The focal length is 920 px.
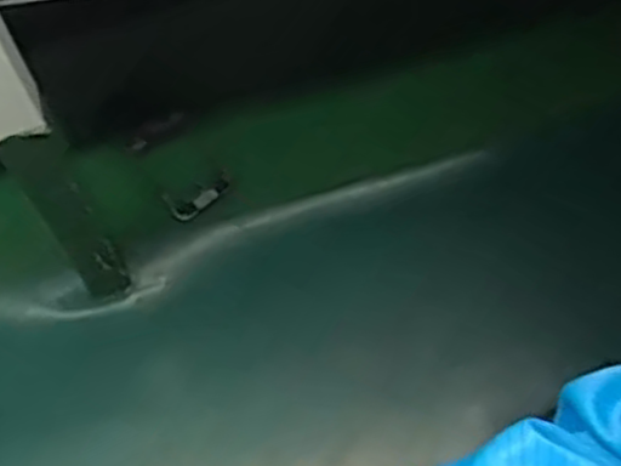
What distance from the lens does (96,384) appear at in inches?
36.47

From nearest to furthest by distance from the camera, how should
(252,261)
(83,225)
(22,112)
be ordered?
(22,112)
(83,225)
(252,261)

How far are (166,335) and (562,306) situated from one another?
0.377 m

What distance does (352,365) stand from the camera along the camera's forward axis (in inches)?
36.30

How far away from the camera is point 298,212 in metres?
0.888

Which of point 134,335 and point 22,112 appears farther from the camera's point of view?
point 134,335

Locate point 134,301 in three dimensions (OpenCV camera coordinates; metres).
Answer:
(-0.174, 0.067, 0.900)

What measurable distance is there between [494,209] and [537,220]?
0.127ft

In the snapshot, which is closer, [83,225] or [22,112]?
[22,112]

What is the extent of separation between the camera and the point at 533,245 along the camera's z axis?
2.796ft

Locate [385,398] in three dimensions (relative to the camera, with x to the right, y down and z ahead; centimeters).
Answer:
(7.2, 16.3, 92.9)

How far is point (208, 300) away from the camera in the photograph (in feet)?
2.967

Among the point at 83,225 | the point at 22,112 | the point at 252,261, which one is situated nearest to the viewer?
the point at 22,112

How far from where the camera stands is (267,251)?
0.894 metres

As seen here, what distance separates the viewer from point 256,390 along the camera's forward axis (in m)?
0.933

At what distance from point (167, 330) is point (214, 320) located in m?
0.047

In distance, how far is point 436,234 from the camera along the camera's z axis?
2.844 ft

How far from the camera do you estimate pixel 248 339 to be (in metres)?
0.917

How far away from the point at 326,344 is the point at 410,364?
0.083m

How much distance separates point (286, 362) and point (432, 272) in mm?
170

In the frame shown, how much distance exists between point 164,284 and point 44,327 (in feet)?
0.425

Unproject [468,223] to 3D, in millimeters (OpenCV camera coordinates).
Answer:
(144, -9, 858)
